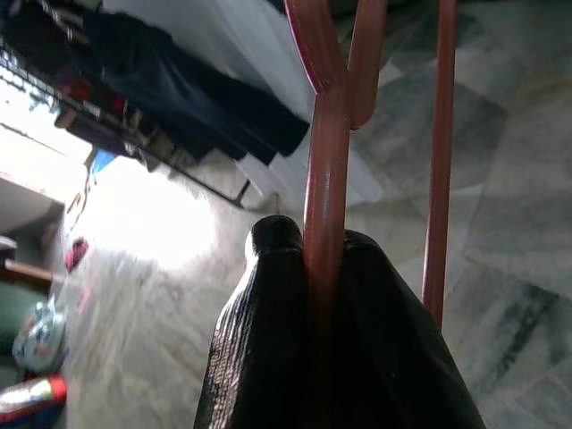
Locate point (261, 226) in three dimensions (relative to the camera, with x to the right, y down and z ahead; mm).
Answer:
(-6, 3, 87)

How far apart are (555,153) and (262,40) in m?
0.655

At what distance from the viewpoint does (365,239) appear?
0.250 ft

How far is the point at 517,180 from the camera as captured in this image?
782 mm

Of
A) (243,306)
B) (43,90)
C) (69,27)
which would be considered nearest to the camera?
(243,306)

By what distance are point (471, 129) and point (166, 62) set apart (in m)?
0.706

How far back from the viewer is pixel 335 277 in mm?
71

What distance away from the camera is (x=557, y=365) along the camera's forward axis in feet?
1.949

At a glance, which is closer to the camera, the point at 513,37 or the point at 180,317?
the point at 513,37

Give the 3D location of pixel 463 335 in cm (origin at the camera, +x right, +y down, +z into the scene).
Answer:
(34.0, 23.6, 69.7)

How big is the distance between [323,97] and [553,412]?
0.730 meters

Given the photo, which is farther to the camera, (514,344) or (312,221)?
(514,344)

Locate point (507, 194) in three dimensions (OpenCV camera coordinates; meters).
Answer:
(0.477, -0.043, 0.780)

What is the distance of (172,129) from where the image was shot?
843 mm

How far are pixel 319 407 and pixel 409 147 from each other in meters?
0.964

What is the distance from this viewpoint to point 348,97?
79 mm

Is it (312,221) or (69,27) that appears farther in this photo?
(69,27)

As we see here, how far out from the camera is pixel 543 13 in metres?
0.875

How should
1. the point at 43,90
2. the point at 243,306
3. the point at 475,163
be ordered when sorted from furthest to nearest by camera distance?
the point at 43,90 → the point at 475,163 → the point at 243,306

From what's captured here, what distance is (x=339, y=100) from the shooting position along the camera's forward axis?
0.077 meters

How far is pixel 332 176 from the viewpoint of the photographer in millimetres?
75

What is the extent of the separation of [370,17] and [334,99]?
38 millimetres
